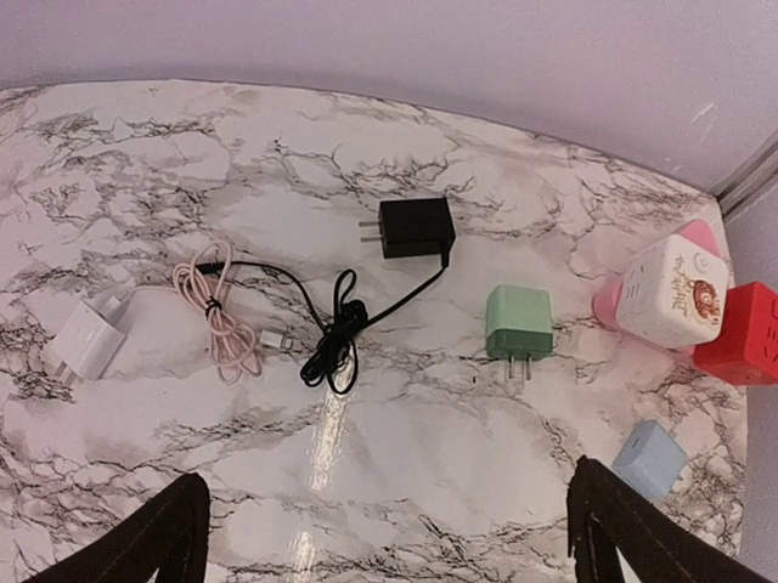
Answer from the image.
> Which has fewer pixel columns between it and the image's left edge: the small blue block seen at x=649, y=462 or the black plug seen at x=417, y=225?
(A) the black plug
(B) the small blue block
(A)
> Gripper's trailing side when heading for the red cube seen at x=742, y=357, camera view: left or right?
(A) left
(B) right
(A)
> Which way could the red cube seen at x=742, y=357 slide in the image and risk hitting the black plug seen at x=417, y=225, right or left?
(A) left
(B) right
(A)
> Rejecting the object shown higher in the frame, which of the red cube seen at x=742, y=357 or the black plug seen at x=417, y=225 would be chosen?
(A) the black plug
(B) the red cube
(B)
